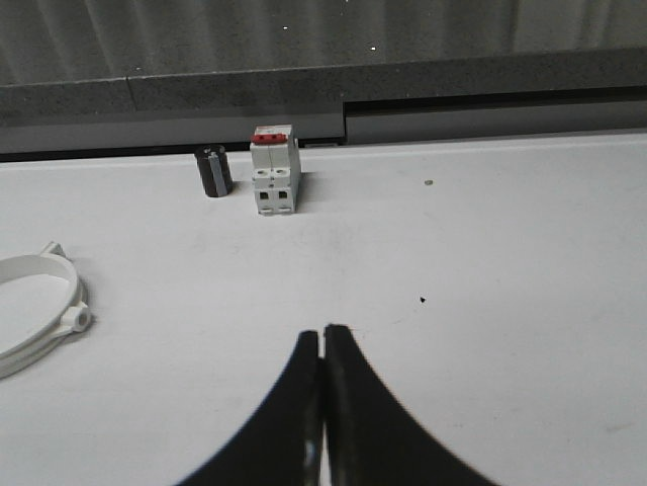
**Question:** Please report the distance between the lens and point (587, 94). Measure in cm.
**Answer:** 53.3 cm or so.

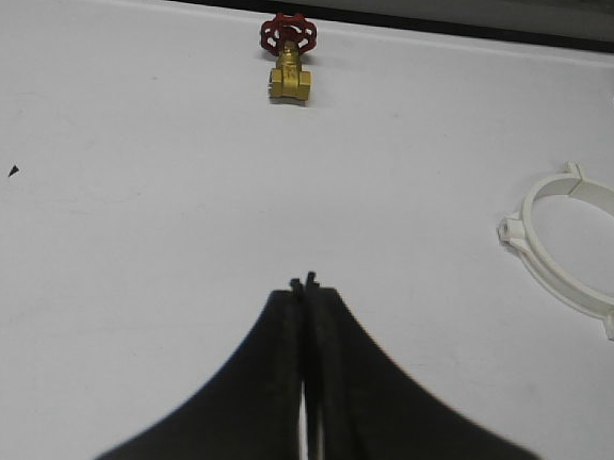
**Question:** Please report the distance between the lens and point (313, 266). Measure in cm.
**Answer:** 36.8 cm or so.

